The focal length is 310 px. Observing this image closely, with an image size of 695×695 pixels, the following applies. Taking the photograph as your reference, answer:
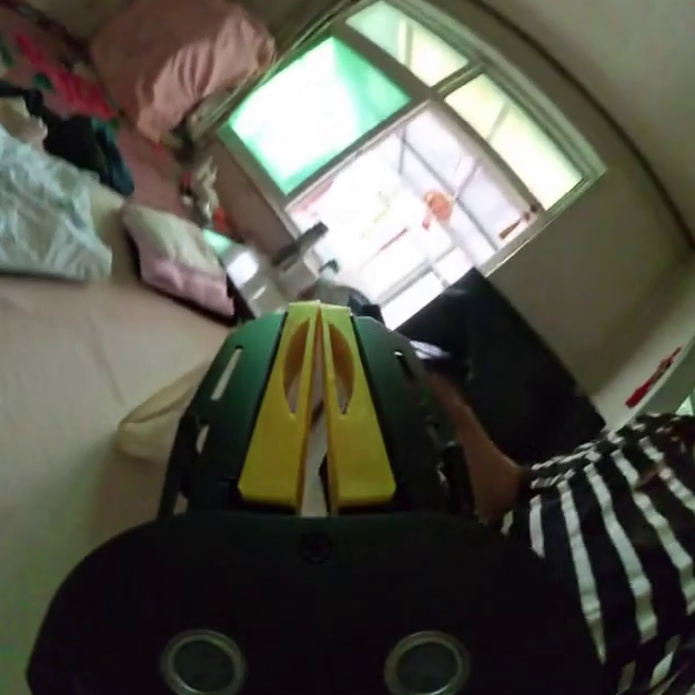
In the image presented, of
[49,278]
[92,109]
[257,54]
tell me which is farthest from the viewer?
[257,54]

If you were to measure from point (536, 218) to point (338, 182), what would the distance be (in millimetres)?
1203

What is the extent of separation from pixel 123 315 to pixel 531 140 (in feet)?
7.248

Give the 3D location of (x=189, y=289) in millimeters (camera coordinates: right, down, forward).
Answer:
(-375, -132, 670)

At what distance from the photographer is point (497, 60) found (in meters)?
1.291

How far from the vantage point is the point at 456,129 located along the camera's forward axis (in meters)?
1.497

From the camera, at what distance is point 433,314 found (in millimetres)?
1333

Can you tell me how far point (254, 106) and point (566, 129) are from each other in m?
1.995

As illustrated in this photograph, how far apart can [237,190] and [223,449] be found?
1.813 metres

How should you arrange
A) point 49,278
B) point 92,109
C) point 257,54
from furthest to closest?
1. point 257,54
2. point 92,109
3. point 49,278

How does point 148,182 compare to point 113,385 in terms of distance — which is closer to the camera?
point 113,385

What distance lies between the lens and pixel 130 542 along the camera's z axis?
0.148 feet

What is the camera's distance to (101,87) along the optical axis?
2.991ft

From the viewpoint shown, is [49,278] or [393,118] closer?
[49,278]

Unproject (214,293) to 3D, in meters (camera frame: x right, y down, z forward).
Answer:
(-0.346, -0.136, 0.757)

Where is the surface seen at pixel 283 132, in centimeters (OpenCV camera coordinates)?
(-38.0, -132.3, 160.7)

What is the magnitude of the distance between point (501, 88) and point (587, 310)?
1.477 meters

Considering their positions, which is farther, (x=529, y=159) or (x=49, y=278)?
(x=529, y=159)

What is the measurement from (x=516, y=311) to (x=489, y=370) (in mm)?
293

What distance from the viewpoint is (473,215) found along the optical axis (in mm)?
1652

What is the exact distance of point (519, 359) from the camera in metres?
1.211

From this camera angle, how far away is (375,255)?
6.107ft

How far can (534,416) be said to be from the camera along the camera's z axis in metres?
1.153
